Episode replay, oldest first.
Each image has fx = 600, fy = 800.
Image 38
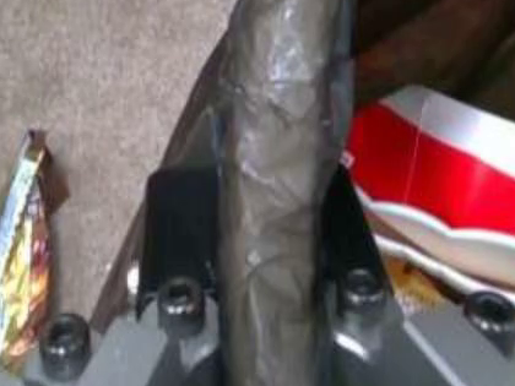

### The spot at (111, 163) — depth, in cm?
46.2 centimeters

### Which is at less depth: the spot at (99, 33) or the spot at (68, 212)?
The spot at (68, 212)

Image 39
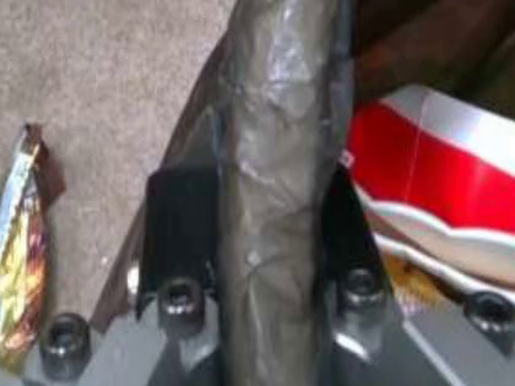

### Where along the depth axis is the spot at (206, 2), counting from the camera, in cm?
55.3 centimeters

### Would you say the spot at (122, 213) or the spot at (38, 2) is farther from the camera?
The spot at (38, 2)

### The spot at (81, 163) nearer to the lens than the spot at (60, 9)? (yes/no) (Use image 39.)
Yes

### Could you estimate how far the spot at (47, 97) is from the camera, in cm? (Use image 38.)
48.2 centimeters

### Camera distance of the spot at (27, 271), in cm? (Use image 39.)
39.6 centimeters

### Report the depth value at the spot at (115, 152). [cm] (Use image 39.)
46.4 centimeters

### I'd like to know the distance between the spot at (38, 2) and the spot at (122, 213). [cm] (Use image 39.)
18.9 centimeters

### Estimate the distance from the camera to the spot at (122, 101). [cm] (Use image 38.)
49.1 centimeters

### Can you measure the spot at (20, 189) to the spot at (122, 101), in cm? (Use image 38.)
11.1 centimeters

